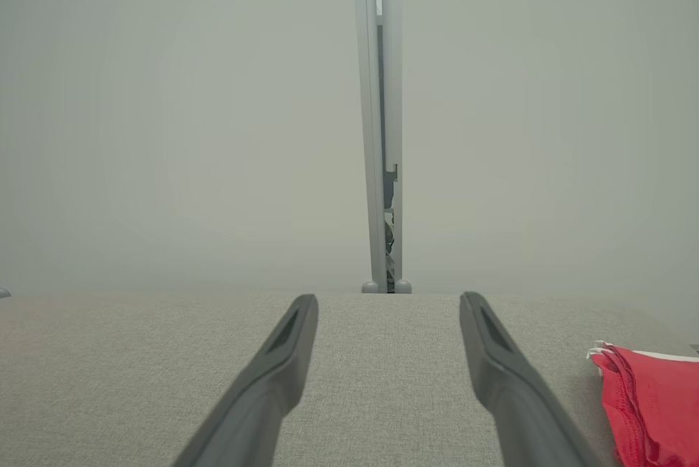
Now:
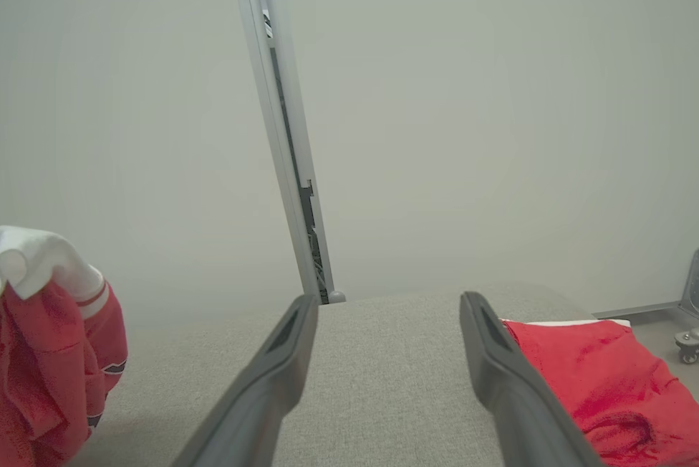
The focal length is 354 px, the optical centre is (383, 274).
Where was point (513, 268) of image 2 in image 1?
[595, 283]
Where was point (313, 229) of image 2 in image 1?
[389, 214]
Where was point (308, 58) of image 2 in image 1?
[414, 38]
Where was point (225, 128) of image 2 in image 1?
[322, 104]
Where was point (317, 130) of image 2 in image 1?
[412, 115]
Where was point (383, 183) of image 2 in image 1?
[470, 176]
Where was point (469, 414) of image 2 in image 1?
hidden
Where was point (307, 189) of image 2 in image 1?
[392, 173]
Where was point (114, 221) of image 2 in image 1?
[207, 184]
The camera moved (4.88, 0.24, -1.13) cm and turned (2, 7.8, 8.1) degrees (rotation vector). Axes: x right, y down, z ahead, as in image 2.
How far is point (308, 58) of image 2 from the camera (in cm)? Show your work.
Match in image 1: (414, 38)
Lens distortion: small
Without the rotation = (414, 38) rotated by (-2, -7.8, -8.1) degrees = (334, 56)
Shift in x = 334 - 308 = 26 px
Pixels from centre = 334 - 383 = -49 px
Depth = (focal length * move right - pixels from centre * move ahead) / shift = (354 * 4.88 - (-49) * (-1.13)) / 26 = (1727.52 - 55.37) / 26 = 1672.15 / 26 = 64.3 cm
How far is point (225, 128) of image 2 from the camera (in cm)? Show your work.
Match in image 1: (322, 104)
Lens distortion: small
Without the rotation = (322, 104) rotated by (-2, -7.8, -8.1) degrees = (249, 127)
Shift in x = 249 - 225 = 24 px
Pixels from centre = 249 - 383 = -134 px
Depth = (focal length * move right - pixels from centre * move ahead) / shift = (354 * 4.88 - (-134) * (-1.13)) / 24 = (1727.52 - 151.42) / 24 = 1576.1 / 24 = 65.7 cm
